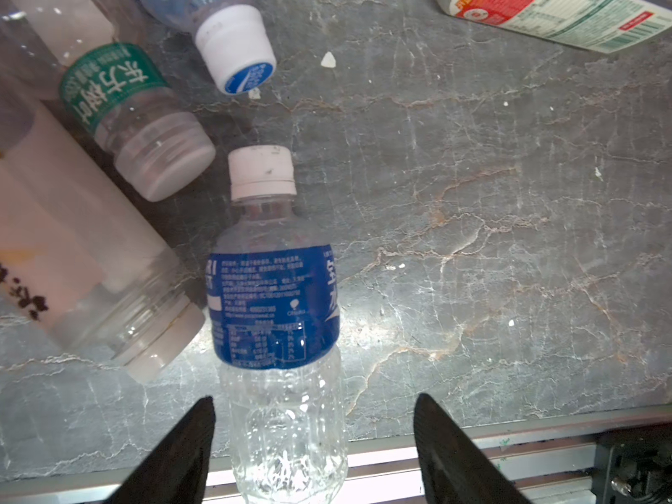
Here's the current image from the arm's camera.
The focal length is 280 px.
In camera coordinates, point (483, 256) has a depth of 213 mm.
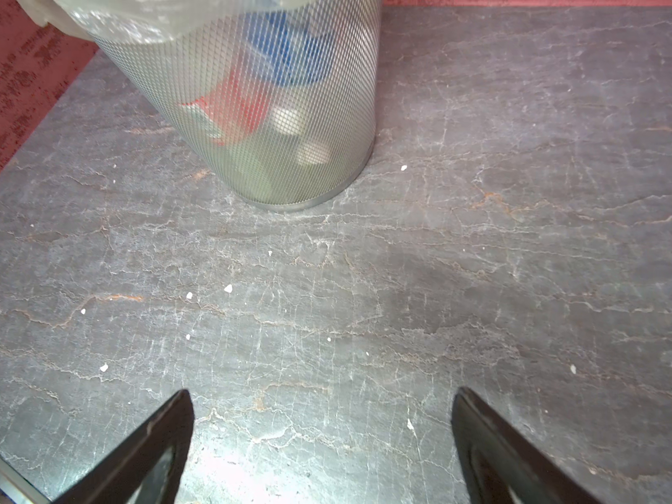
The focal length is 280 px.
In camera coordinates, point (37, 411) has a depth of 294 mm.
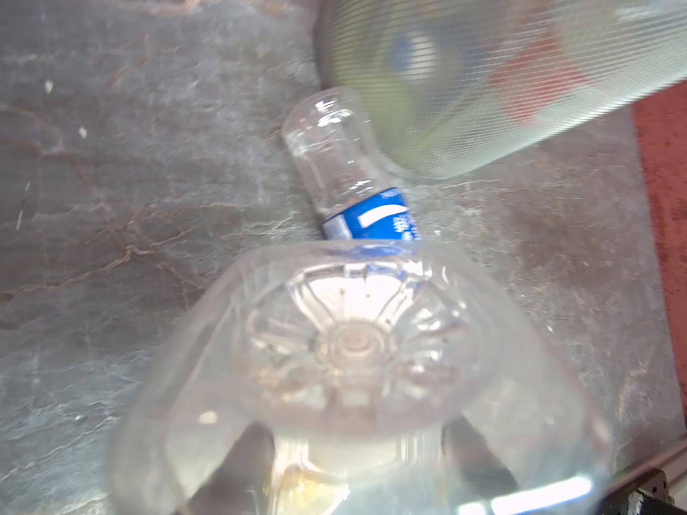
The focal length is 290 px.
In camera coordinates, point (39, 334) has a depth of 166 mm.
